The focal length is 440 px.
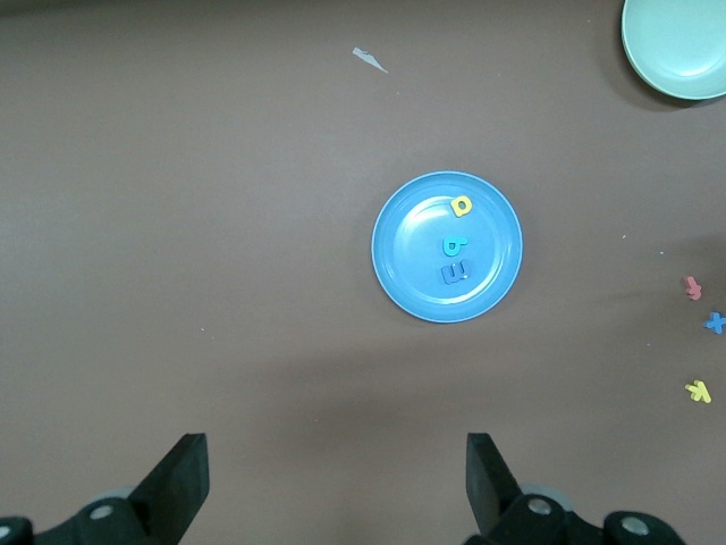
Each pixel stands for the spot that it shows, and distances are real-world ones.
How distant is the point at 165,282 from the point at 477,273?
42.3 cm

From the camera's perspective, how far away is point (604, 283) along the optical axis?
600 mm

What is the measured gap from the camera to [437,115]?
58.5 cm

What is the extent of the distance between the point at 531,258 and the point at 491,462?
51.3cm

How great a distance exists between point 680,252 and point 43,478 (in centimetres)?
94.3

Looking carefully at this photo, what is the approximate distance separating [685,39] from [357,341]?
23.14 inches

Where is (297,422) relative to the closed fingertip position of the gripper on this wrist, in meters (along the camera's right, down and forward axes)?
(-0.085, 0.140, 0.448)

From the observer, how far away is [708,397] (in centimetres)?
60.7

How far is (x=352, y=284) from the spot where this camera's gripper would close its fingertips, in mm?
438

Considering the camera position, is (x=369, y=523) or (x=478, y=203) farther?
(x=369, y=523)

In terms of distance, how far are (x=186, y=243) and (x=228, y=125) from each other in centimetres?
16.8

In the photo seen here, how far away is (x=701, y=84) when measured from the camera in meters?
0.57

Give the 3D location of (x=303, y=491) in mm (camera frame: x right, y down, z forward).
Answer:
(-89, 302, 619)

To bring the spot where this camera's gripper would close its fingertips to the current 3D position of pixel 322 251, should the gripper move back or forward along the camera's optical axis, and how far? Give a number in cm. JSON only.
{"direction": "forward", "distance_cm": 43.2}

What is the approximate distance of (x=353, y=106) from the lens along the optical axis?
0.58 meters

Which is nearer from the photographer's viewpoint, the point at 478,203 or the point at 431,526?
the point at 478,203

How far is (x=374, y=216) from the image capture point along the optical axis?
0.59 m

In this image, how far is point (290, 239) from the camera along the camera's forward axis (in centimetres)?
59.5

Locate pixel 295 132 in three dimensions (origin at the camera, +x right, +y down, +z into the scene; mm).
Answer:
(-95, -194, 585)

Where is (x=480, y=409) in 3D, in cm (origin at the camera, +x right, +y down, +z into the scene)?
(15.9, 18.3, 61.0)

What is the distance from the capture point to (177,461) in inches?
5.04

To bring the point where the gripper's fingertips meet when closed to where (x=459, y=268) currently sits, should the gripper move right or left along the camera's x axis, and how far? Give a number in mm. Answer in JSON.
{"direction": "right", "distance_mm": 135}

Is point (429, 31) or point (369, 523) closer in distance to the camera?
point (429, 31)

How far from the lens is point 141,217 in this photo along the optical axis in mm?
593

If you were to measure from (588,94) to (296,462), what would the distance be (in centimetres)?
64.1
